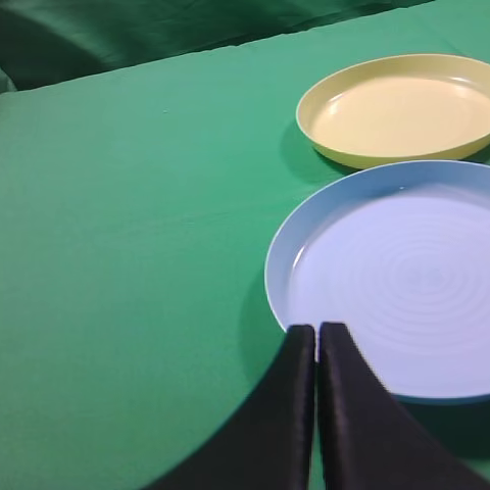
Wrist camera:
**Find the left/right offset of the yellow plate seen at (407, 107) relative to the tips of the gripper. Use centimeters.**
Roughly 9.3 centimeters right for the yellow plate seen at (407, 107).

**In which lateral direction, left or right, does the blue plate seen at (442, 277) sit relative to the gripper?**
I'm going with right.

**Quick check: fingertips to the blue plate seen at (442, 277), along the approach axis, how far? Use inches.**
Something like 7.4 inches.

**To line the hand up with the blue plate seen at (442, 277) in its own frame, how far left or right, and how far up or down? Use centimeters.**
The sideways and vertical offset from the gripper's axis to the blue plate seen at (442, 277) is 8.1 centimeters right and 7.1 centimeters down.

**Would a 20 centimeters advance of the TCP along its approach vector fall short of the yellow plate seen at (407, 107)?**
Yes.

